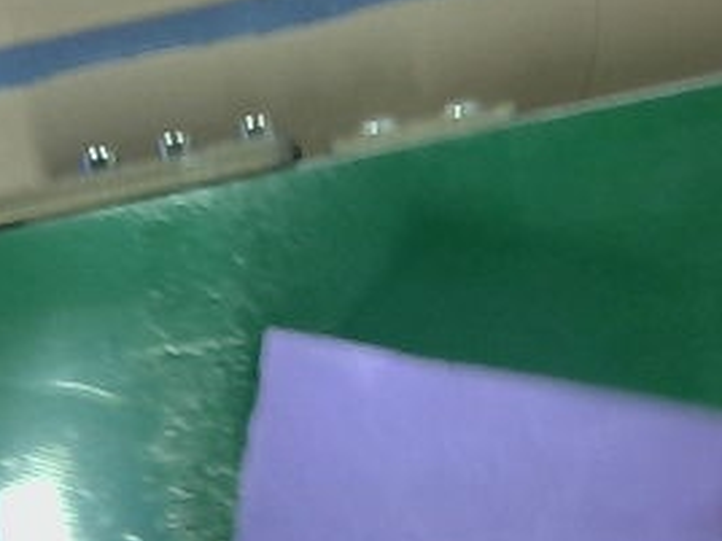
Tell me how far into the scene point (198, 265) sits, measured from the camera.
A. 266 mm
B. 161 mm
A
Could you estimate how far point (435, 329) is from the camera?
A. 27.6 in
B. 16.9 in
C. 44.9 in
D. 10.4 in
D
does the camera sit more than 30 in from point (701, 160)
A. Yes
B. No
B
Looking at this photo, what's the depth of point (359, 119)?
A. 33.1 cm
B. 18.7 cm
A
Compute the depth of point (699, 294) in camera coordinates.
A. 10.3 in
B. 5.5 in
A
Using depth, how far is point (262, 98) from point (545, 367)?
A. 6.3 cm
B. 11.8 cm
B
